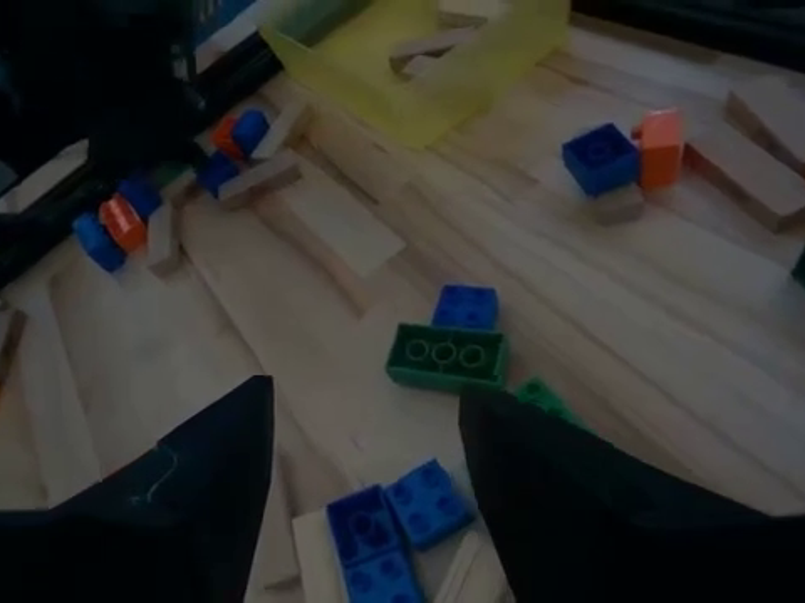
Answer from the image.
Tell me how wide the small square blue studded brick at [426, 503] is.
3.2 cm

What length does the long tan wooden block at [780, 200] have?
7.6 cm

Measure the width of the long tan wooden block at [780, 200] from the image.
3.1 cm

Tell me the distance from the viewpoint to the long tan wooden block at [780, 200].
29.1 cm

